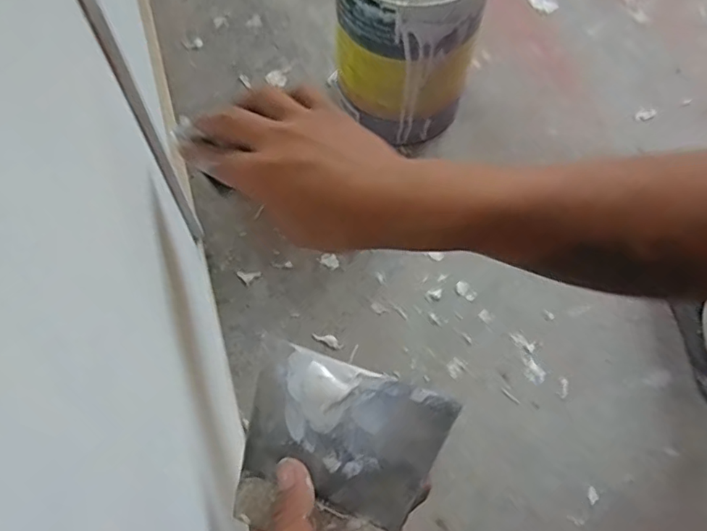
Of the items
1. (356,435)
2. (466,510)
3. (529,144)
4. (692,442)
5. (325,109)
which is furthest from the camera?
(529,144)

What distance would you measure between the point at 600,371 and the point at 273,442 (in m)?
0.448

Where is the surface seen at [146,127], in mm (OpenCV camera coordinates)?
(-160, -106, 431)

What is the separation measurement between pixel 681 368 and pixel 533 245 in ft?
1.323

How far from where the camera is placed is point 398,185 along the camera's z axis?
0.317 m

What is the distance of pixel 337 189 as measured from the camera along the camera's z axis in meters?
0.318

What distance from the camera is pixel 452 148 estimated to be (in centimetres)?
73.6

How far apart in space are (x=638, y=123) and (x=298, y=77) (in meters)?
0.463

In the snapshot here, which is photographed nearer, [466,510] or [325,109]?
[325,109]

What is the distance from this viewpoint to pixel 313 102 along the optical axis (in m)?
0.360

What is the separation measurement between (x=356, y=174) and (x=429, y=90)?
0.368 meters

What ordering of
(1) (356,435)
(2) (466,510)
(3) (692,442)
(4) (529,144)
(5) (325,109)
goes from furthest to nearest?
1. (4) (529,144)
2. (3) (692,442)
3. (2) (466,510)
4. (5) (325,109)
5. (1) (356,435)

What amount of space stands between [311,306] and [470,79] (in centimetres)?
39.6

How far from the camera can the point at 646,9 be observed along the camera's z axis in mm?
863

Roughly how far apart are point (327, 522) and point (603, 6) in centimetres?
87.4

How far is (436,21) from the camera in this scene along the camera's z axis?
22.36 inches

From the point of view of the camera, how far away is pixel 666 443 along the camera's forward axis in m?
0.584

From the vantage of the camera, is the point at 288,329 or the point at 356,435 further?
the point at 288,329

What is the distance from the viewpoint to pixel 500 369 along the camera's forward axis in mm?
606

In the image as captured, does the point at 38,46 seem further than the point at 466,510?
Yes

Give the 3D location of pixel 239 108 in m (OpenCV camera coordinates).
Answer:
(-0.073, -0.100, 0.360)

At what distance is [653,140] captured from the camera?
76.3 centimetres

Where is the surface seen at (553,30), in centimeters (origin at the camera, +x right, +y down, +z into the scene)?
(28.5, -33.4, 83.6)
